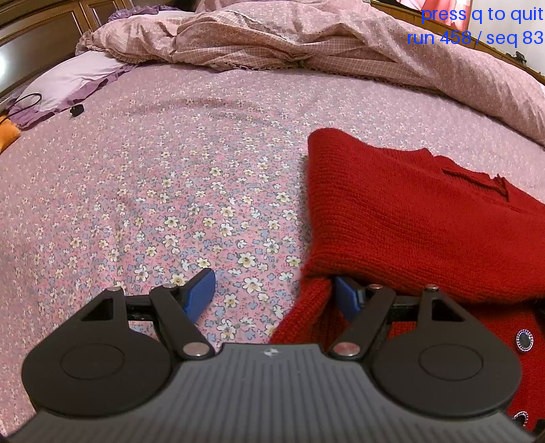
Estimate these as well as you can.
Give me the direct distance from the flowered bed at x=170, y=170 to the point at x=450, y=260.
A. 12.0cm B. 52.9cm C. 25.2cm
C.
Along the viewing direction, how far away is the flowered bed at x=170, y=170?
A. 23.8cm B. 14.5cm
A.
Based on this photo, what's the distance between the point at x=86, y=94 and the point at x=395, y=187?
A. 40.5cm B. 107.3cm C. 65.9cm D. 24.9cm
C.
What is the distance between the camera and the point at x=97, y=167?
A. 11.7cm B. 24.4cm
B.
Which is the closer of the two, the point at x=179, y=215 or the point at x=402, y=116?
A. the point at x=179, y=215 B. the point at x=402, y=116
A.
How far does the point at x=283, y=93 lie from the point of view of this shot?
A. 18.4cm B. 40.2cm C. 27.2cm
B.
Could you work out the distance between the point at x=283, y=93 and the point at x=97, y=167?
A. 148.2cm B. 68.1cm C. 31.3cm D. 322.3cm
C.
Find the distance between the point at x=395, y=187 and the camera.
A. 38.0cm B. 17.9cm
B.
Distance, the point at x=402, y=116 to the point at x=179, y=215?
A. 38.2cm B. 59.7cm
A.
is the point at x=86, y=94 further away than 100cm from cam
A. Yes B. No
B.
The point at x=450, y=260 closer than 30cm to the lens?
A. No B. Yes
B.
